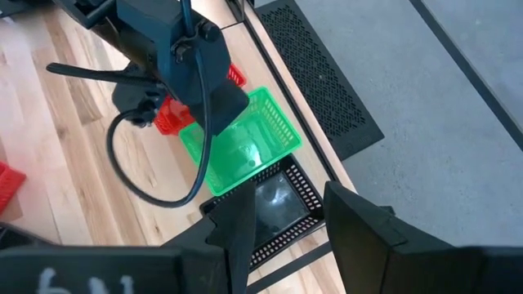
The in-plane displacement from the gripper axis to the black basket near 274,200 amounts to 0.3 centimeters right and 17.9 centimeters down.
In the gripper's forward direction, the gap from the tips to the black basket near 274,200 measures 28.5 centimeters.
